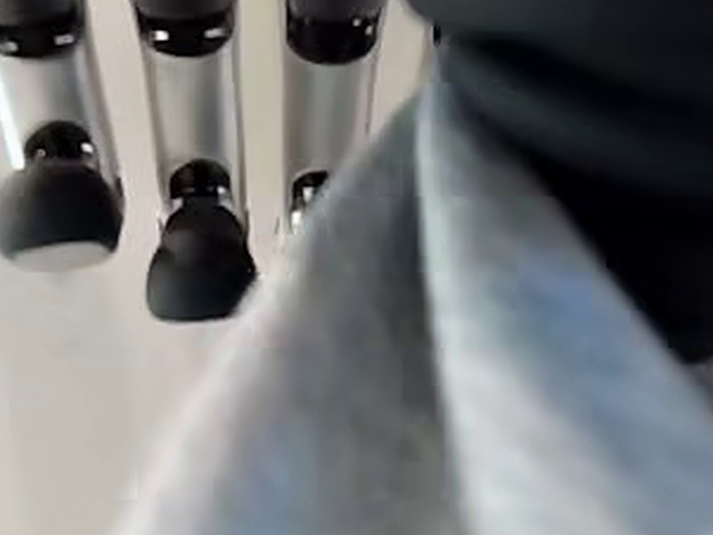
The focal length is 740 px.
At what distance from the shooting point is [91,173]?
13.3cm

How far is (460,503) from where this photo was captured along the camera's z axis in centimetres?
6.1

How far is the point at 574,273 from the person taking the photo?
0.081 m

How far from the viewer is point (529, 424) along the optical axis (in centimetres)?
6.3

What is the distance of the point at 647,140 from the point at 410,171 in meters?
0.033

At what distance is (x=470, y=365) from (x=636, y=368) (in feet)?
0.050

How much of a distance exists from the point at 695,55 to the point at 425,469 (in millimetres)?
39

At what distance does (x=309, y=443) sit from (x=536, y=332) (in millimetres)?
29

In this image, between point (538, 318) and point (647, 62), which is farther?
point (538, 318)

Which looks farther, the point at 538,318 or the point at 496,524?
the point at 538,318

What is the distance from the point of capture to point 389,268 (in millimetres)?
85

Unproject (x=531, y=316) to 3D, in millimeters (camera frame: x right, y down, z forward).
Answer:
(20, 6, 85)

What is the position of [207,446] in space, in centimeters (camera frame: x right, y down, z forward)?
(-1.2, 1.5, 5.9)

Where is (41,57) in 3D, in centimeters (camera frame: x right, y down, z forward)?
(-5.1, -3.4, 12.3)

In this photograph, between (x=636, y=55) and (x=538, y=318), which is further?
(x=538, y=318)

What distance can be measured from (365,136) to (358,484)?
0.105 m

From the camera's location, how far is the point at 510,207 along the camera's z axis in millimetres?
83

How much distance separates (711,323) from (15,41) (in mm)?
108

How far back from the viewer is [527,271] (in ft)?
0.306

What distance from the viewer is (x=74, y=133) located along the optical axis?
134mm

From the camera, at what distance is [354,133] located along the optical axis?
0.504 ft
